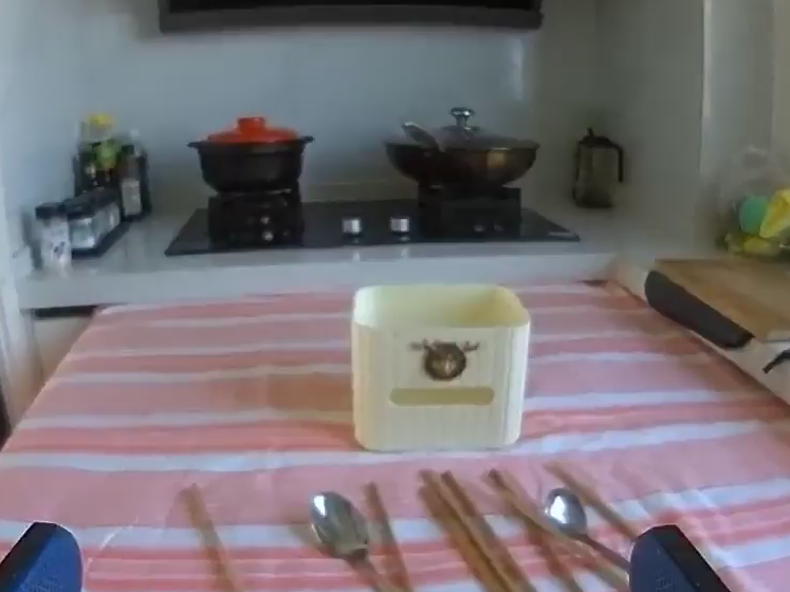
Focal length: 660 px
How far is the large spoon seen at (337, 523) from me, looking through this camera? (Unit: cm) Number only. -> 48.8
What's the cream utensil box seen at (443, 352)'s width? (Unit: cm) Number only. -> 15.7
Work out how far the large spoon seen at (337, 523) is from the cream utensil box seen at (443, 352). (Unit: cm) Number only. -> 18.0
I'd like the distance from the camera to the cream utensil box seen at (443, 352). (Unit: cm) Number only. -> 57.3
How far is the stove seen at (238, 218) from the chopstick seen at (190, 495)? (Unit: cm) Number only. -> 78.7
